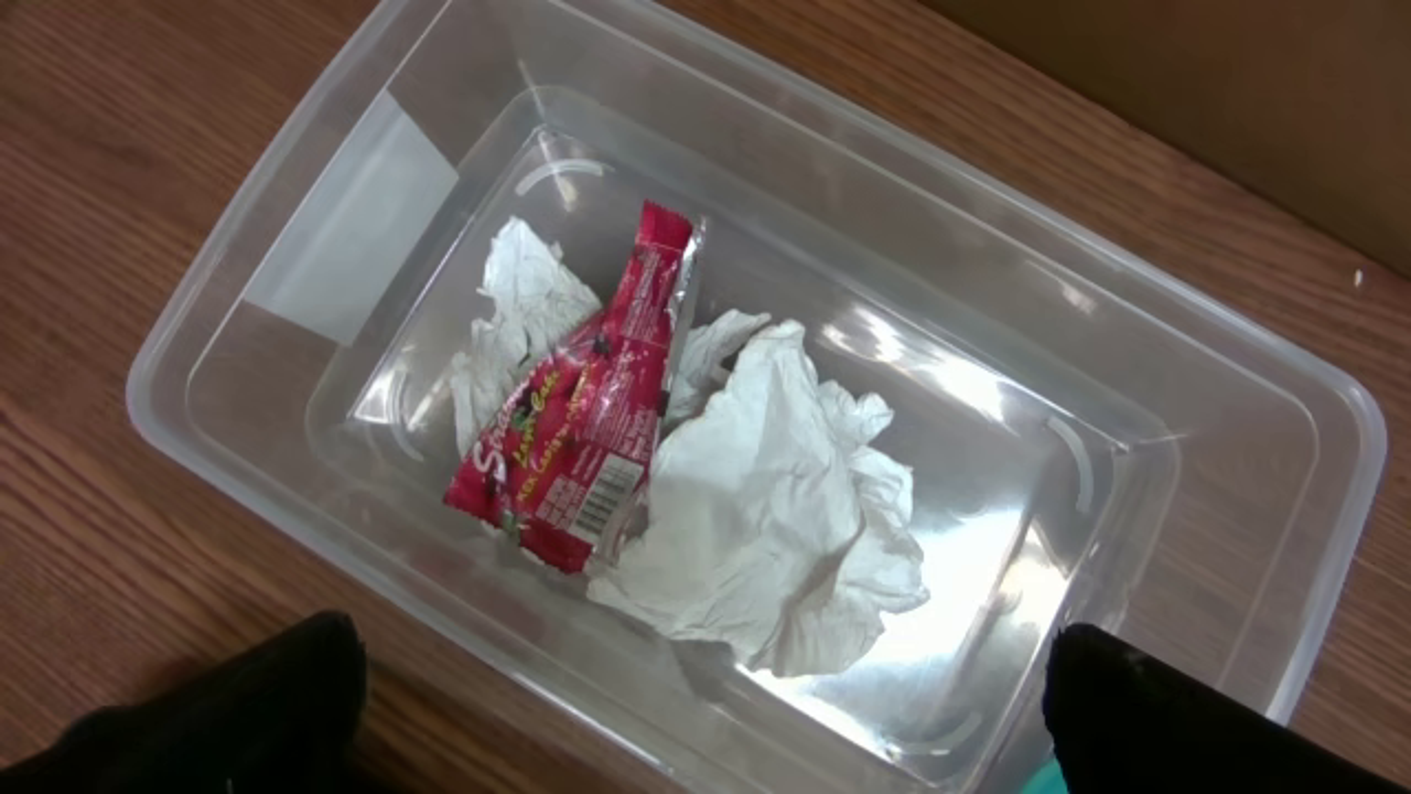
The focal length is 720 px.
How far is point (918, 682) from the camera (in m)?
0.281
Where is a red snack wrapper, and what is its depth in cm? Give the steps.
Pixel: (552, 475)
Opposite edges: (518, 540), (694, 247)
Size in pixels = √((694 - 518)² + (540 - 247)²) = 342 px
Physical size ≈ 12.4 cm
Distance from the camera = focal length · physical size / size in pixels = 720 · 12.4 / 342 = 26.1 cm
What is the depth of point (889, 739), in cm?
27.7
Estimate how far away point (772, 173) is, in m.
0.263
